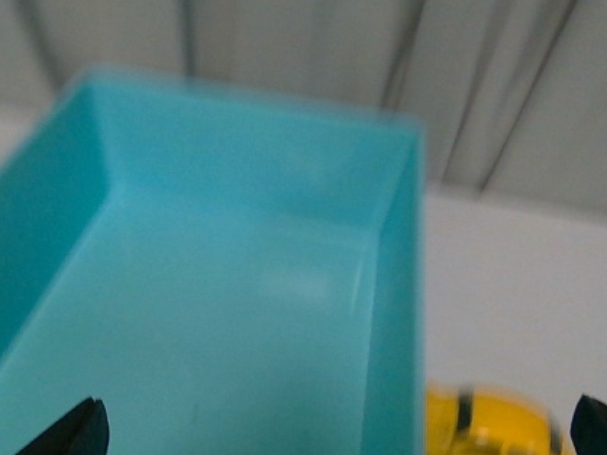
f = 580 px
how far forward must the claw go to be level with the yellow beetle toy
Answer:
5.5 in
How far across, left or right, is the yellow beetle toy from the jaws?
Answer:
right by 4.2 in
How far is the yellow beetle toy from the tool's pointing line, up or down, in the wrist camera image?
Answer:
down by 6.0 in
